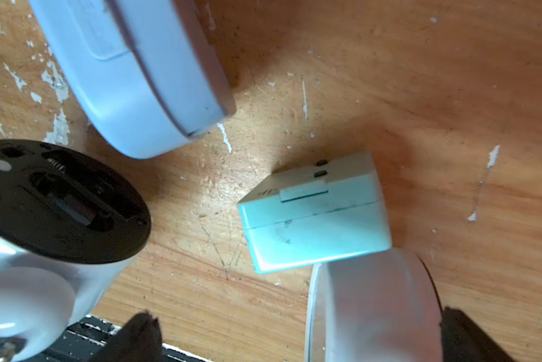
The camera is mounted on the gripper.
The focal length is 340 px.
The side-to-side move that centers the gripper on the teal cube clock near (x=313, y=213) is 0.5 cm right.
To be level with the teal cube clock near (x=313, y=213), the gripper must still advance 4.9 cm.
